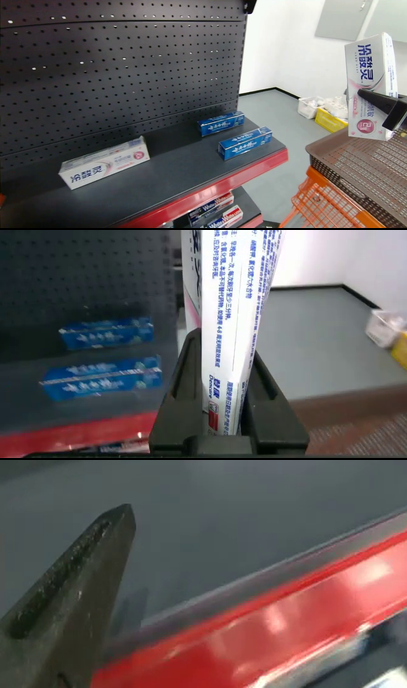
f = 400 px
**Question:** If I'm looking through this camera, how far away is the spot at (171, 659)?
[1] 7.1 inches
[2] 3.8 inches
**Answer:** [1]

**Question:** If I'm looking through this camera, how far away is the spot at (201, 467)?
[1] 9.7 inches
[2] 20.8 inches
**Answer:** [1]

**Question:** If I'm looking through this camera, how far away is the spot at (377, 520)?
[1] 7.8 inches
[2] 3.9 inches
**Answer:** [1]

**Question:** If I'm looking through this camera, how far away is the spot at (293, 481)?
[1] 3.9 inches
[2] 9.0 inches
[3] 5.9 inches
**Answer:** [2]

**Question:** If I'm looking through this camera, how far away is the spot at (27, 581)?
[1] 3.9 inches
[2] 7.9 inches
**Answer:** [2]

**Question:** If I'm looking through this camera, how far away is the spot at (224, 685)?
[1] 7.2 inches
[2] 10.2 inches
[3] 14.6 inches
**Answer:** [1]

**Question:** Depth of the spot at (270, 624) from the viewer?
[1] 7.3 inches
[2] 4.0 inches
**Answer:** [1]

